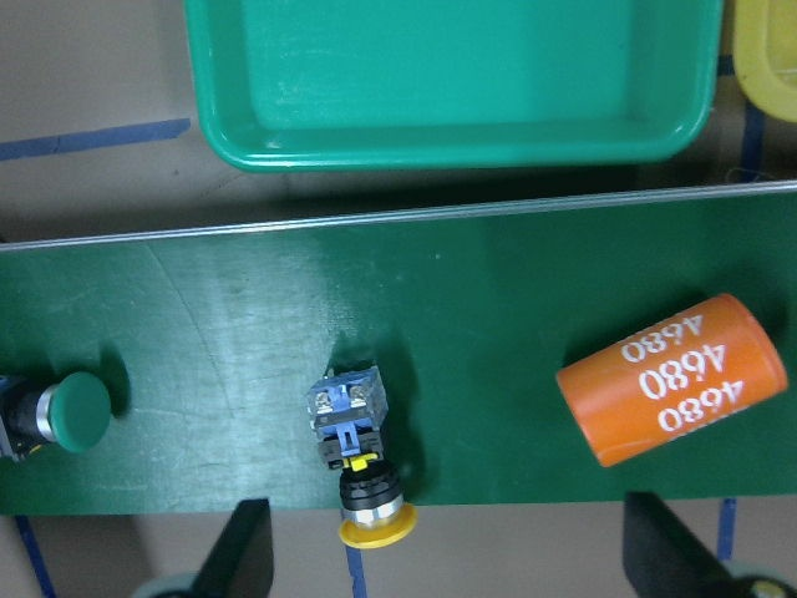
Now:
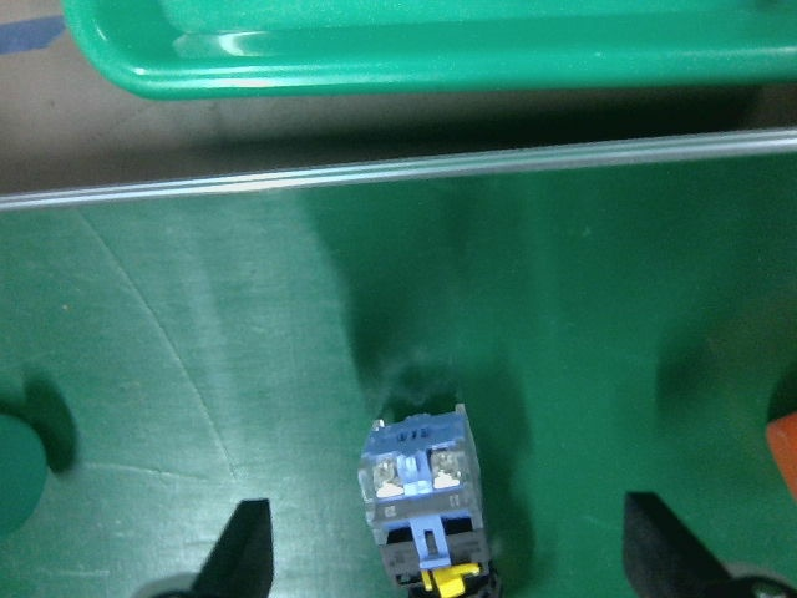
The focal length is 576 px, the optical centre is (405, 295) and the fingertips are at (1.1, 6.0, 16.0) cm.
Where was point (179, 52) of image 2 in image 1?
[264, 144]
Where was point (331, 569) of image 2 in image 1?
[295, 481]
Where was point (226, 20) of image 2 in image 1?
[294, 124]
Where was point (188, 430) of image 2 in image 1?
[204, 385]
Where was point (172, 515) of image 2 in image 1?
[191, 445]
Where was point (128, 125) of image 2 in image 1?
[227, 187]
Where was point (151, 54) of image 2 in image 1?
[248, 145]
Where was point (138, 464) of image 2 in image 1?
[170, 409]
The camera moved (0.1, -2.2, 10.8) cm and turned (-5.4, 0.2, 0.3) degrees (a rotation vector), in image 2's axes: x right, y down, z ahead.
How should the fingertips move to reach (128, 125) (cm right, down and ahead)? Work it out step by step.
In image 1: (227, 187)
Lens distortion: small
Without the rotation = (227, 187) rotated by (5.4, -0.2, -0.3) degrees = (220, 130)
Shift in x = 220 − 128 = 92 px
Pixels from centre = 220 − 405 = -185 px
Depth = (focal length × move right − pixels from centre × move ahead) ÷ shift = (576 × 0.1 − (-185) × 10.8) ÷ 92 = (57.6 − (-1998)) ÷ 92 = 2055.6 ÷ 92 = 22.3 cm
Right of the camera = (x − centre x) × depth ÷ focal length = (128 − 405) × 22.3 ÷ 576 = -10.7 cm
Down from the camera = (y − centre y) × depth ÷ focal length = (125 − 295) × 22.3 ÷ 576 = -6.6 cm
From the fingertips = (right, down, depth) − fingertips = (-10.7, -6.6, 22.3) − (1.1, 6.0, 16.0) = (-11.8, -12.6, 6.3) cm
Between the fingers? no
